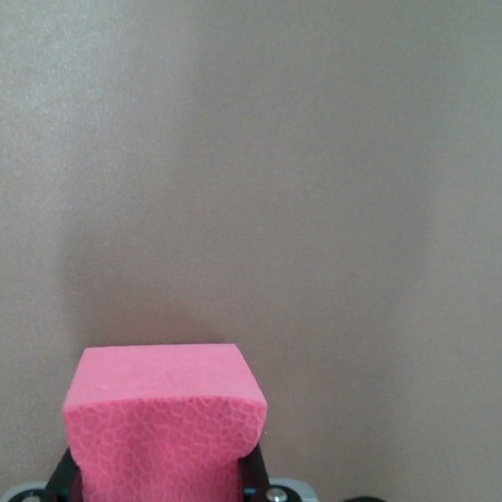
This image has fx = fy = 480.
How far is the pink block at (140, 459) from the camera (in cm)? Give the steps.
Real size ≈ 4.6 cm
Endpoints: (75, 459), (236, 459)
Size in pixels = 236 - 75 = 161 px
Depth = focal length × real size / size in pixels = 480 × 4.6 / 161 = 13.7 cm
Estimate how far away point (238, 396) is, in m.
0.134
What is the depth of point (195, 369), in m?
0.156
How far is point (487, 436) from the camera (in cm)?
20.8
